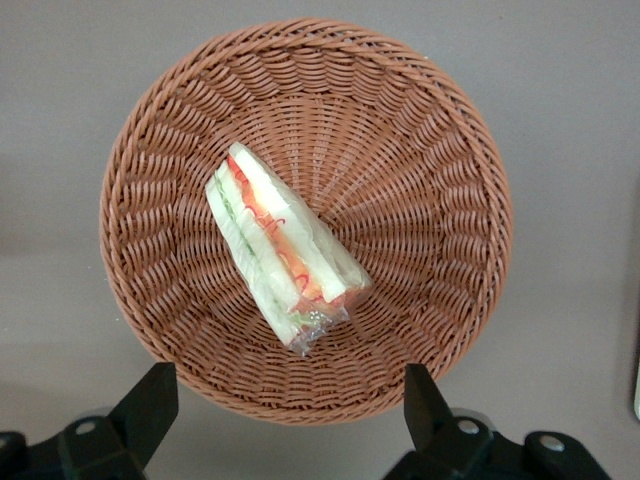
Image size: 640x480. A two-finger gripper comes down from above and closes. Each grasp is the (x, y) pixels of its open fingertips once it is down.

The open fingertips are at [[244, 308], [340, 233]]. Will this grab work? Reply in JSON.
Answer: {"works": true}

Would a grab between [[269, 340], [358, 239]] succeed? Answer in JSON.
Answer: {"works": true}

